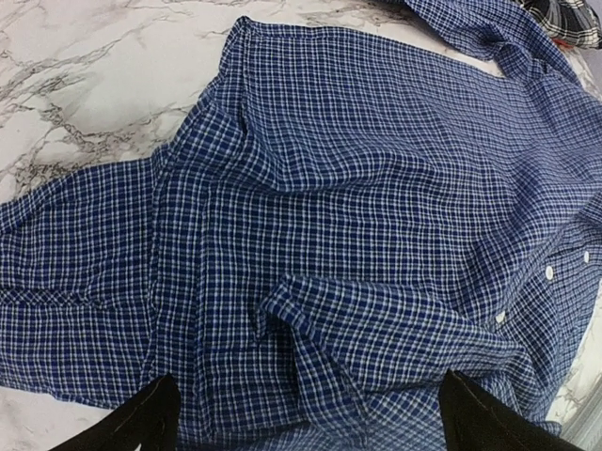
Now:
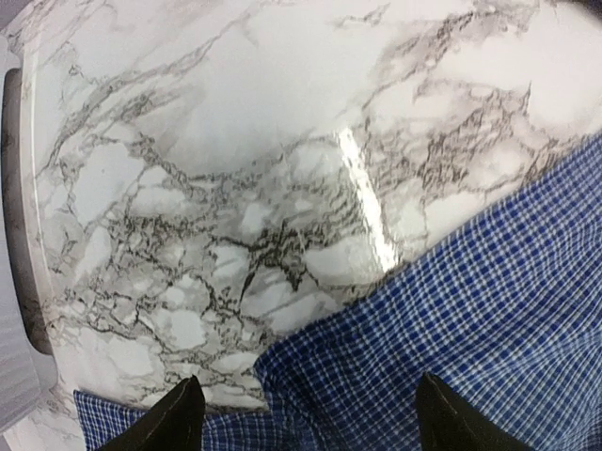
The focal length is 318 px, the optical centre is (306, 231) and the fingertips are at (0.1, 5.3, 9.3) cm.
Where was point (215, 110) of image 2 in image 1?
[109, 90]
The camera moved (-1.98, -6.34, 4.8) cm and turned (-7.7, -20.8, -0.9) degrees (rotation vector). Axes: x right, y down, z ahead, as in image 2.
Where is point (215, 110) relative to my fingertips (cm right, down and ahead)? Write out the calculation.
In image 1: (109, 90)
Lens distortion: too large to triangulate
Depth ≈ 14.9 cm
Right of the camera ≈ -4.6 cm
Down from the camera ≈ -6.2 cm
From the fingertips = (right, down, depth) - fingertips = (-4.6, -6.2, 14.9) - (0.1, 5.3, 9.3) = (-4.7, -11.5, 5.6) cm
Would closing now pinch that exact spot? no
